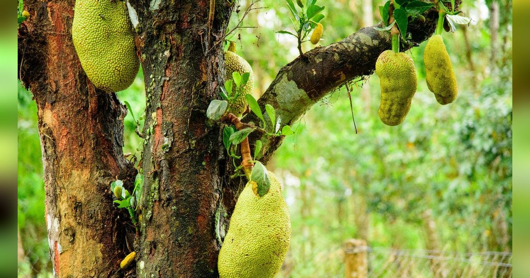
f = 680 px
the jackfruit stem at (243, 146) - width:
0.1 ft
longest side of the jackfruit stem at (243, 146):
0.7 ft
sensor-to-green leaf at (260, 178) distance:
6.4 ft
